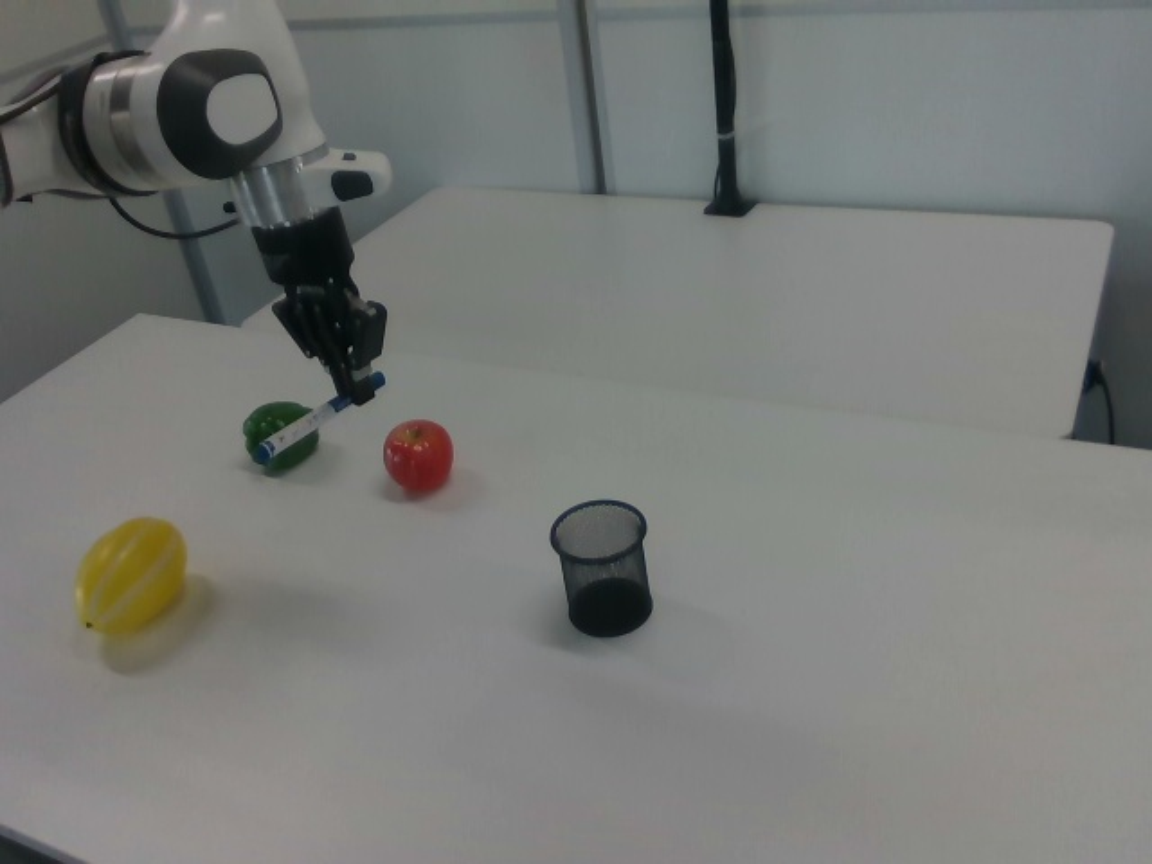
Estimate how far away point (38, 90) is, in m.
0.810
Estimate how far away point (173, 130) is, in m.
0.760
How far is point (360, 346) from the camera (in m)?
0.939
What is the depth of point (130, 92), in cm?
76.5
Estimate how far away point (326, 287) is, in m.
0.928
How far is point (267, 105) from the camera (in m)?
0.815
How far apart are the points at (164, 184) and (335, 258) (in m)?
0.156
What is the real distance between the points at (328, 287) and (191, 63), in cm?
21.7
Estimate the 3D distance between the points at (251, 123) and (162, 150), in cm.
6.8
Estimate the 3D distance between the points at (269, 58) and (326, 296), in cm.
19.7
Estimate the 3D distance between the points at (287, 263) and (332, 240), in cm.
4.2
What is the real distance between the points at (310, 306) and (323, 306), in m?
0.026
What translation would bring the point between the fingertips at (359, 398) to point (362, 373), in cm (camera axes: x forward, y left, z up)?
-2.3, -0.8, 2.2
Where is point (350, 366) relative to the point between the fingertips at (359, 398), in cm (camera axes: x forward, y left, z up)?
-4.1, 0.0, 2.7
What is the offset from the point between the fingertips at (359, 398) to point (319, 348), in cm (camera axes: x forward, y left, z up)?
-2.4, 3.1, 4.5
